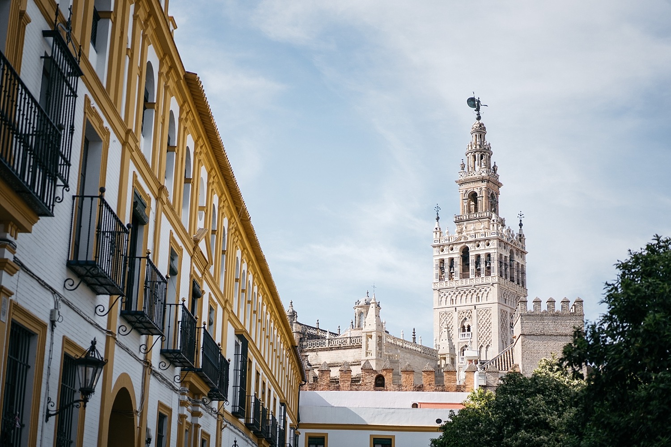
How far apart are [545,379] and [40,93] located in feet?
73.2

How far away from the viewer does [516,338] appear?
44469 millimetres

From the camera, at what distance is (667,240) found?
17.7m

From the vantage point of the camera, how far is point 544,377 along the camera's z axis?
29.5 m

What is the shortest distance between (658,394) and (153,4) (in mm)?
10515

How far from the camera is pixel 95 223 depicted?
12016 mm

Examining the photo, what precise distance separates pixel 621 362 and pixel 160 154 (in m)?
9.03

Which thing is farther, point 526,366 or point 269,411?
point 526,366

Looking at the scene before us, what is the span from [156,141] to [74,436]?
607 cm

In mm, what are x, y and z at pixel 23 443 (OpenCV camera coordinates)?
(-3410, 2411, 10023)

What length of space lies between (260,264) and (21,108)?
22945 millimetres

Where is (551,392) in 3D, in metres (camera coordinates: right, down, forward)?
(6.83, 5.34, 28.98)

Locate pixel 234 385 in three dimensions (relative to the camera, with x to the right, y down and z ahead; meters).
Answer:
(-2.79, 4.47, 25.23)

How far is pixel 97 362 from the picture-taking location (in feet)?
35.9

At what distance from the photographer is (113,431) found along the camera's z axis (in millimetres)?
15016

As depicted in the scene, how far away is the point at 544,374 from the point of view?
3092cm

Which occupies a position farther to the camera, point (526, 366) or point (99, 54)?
point (526, 366)

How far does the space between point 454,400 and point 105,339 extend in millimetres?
36826

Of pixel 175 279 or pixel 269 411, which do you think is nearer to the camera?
pixel 175 279

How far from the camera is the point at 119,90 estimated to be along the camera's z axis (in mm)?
13648

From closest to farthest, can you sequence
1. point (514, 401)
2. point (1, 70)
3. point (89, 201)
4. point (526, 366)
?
point (1, 70)
point (89, 201)
point (514, 401)
point (526, 366)

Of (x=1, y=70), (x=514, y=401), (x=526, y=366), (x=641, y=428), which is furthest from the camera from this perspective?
(x=526, y=366)

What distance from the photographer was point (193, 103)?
63.0 feet
